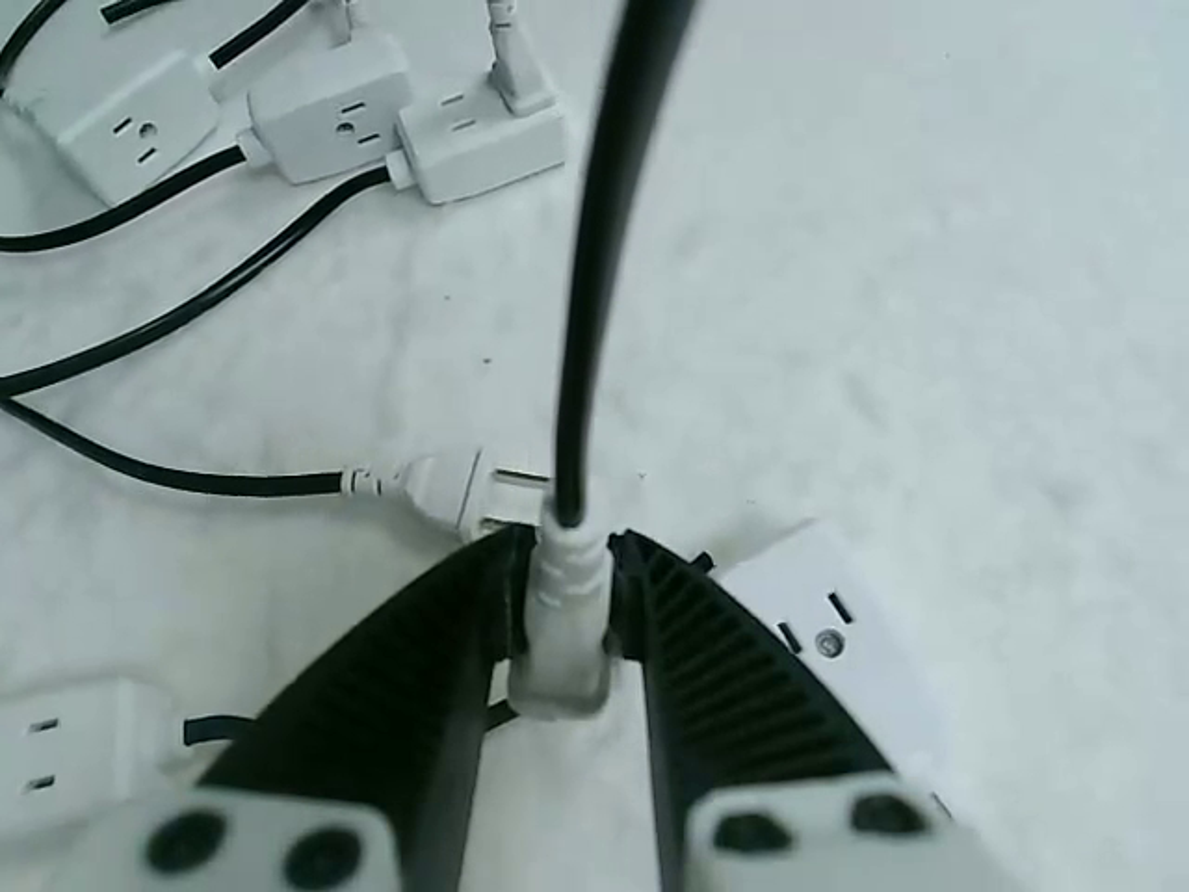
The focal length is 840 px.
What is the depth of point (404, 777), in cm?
8.4
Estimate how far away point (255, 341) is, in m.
0.24
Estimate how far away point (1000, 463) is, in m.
0.20
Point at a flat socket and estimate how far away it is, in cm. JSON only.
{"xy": [836, 642], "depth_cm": 16.8}
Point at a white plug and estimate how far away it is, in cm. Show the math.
Pixel: (561, 623)
Endpoints: (526, 599), (609, 608)
Size in the image = √((609 − 526)² + (608 − 599)²) = 83 px
True size ≈ 1.3 cm
Distance from the camera = focal length × true size ÷ size in the image = 840 × 1.3 ÷ 83 = 13.2 cm
